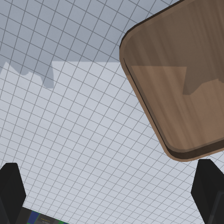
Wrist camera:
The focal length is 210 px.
what is distance of the tray at (194, 75) to the camera
I need it in mm. Just the number.
Answer: 160
How far does the spot at pixel (58, 196) lie from the point of view of this shot, in mm? Just the number.
Answer: 233
For this photo, is the spot at pixel (24, 137) or the spot at pixel (56, 209) closer to the camera?
Answer: spot at pixel (24, 137)
The spot at pixel (186, 205) — depth, in mm? Just the number.
Answer: 233
Camera distance of the spot at pixel (171, 165), in mm? Just the number.
Answer: 206
Measure the straight-line distance from the spot at pixel (24, 137) to the tray at (194, 75). I need it in mm. Just the number.
Answer: 160
Give the depth of the spot at pixel (208, 108) relative to the camera. I need it in mm. Just the number.
Answer: 172
